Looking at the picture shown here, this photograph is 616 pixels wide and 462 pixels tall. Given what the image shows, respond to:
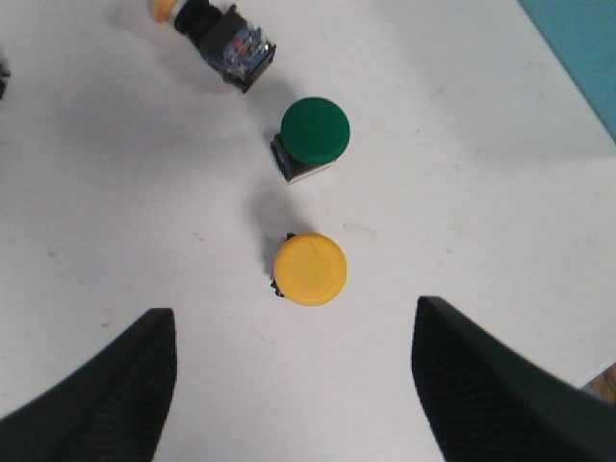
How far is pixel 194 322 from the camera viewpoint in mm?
309

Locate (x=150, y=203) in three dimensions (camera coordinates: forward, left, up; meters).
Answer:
(0.310, 0.103, 0.004)

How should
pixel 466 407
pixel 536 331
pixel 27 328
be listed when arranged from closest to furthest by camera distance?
pixel 466 407 → pixel 27 328 → pixel 536 331

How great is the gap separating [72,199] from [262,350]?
0.159 m

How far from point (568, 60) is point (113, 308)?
361 mm

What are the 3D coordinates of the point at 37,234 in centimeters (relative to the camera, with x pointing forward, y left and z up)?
(30.8, 17.5, -1.6)

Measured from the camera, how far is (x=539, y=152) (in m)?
0.348

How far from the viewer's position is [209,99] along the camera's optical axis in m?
0.329

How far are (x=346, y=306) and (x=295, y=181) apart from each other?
0.091 meters

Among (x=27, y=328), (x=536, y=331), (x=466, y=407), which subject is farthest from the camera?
(x=536, y=331)

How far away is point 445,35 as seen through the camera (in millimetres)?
353

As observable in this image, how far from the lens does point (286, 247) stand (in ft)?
0.809

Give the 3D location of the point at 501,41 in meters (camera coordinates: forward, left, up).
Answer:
(0.357, -0.145, 0.126)

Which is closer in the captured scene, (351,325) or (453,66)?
(351,325)

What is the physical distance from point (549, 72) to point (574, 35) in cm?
3.3

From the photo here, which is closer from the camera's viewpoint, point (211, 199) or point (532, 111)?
point (211, 199)

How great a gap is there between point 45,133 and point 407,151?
0.245 m

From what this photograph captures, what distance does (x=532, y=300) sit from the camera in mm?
335

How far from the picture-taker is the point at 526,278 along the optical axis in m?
0.336

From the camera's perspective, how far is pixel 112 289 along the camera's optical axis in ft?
0.996

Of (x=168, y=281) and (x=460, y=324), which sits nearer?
(x=460, y=324)

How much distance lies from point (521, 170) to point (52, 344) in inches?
13.31

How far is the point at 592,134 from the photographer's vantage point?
0.355 metres
